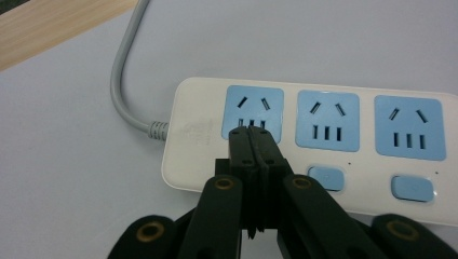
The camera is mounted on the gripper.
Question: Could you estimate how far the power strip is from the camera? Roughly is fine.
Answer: 13 centimetres.

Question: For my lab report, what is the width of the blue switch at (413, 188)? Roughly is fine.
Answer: 1 centimetre.

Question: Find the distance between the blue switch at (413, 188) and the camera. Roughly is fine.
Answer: 12 centimetres.

